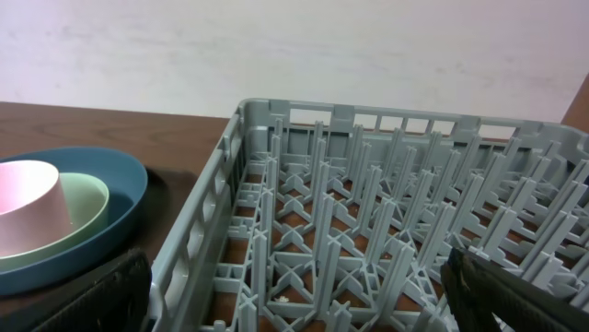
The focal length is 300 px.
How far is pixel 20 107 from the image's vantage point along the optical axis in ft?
1.923

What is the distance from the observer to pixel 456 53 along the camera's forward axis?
1.755 ft

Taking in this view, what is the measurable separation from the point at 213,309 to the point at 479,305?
0.749ft

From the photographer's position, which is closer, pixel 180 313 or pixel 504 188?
pixel 180 313

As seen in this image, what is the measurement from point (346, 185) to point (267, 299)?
22.3cm

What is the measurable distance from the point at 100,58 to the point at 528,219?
2.418ft

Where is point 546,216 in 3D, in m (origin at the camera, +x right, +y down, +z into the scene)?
(0.318, 0.064, 0.369)

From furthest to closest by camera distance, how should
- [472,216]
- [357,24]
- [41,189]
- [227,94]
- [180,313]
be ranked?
[227,94]
[357,24]
[472,216]
[41,189]
[180,313]

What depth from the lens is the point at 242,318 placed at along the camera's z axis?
0.763ft

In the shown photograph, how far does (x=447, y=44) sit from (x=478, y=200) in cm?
30.3

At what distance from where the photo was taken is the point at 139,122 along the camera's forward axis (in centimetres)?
56.5

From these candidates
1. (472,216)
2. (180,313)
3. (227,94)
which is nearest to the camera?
(180,313)

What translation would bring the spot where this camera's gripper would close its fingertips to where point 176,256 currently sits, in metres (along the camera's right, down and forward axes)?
(-0.072, 0.023, 0.091)

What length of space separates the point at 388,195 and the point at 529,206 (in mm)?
185

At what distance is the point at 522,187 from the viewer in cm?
32.6

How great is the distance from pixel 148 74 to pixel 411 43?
1.614ft

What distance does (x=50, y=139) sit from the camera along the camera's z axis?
485 mm

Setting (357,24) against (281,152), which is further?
(357,24)

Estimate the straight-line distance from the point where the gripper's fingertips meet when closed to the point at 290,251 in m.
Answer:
0.217

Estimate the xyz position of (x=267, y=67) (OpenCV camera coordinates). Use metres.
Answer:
(-0.046, -0.181, 0.558)

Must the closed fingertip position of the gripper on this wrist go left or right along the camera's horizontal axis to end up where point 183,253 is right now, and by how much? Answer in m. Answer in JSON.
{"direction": "left", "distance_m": 0.072}

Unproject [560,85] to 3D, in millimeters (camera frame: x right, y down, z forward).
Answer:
(504, -149, 556)

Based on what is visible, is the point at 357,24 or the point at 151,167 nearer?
the point at 151,167

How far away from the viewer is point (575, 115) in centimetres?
56.8

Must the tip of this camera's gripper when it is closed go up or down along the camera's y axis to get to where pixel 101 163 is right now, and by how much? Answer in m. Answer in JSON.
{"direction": "up", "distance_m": 0.036}

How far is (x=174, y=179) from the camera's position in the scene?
0.415 meters

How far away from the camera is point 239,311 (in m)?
0.237
